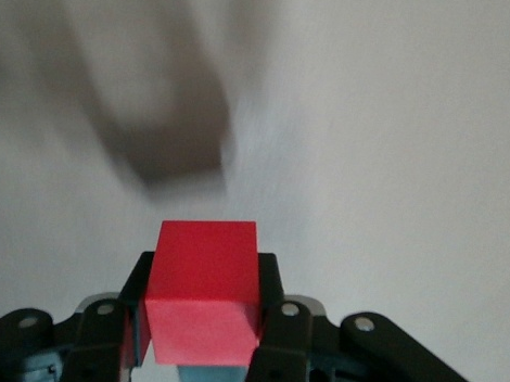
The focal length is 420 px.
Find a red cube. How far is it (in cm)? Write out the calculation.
Pixel: (203, 289)
Edge pixels: (202, 221), (202, 365)
Size in pixels = 365 - 221 = 144 px
Physical size: about 4.5 cm
Distance from the camera = focal length * physical size / size in pixels = 420 * 4.5 / 144 = 13.1 cm
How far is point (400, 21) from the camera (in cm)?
16.6
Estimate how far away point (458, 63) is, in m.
0.18
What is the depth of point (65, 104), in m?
0.17
